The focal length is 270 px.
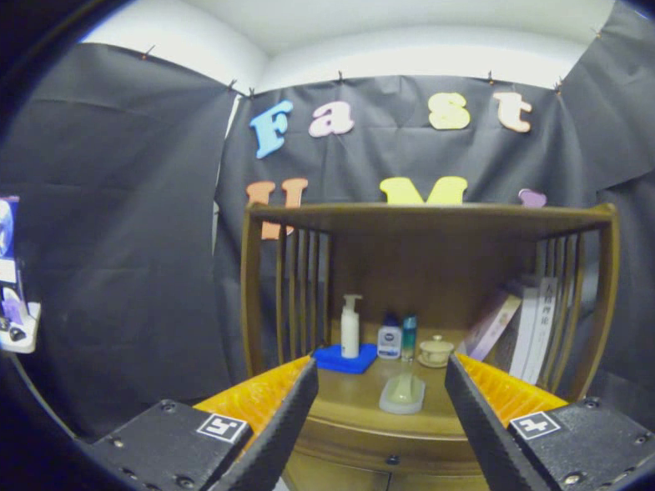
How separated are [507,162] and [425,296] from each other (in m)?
0.803

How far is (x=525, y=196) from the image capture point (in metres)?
0.853

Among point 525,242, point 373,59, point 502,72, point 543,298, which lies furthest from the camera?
point 373,59

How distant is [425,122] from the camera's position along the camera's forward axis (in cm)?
105.7

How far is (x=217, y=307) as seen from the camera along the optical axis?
1.209m

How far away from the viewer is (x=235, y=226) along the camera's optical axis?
1.223 m

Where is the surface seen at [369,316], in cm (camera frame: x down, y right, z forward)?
(21.5, 10.6, 68.3)

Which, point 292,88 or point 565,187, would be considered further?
point 292,88

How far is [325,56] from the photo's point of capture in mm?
1409

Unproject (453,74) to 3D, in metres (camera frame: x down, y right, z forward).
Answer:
(-1.121, 0.628, 1.075)

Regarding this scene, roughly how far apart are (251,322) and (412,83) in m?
1.420

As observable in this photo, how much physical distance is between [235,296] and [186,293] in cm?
24.4

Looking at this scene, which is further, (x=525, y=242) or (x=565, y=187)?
(x=565, y=187)

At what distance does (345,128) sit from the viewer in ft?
3.861

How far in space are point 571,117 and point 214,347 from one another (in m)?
2.160

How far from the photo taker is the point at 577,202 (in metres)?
0.729

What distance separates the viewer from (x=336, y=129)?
119.1 cm
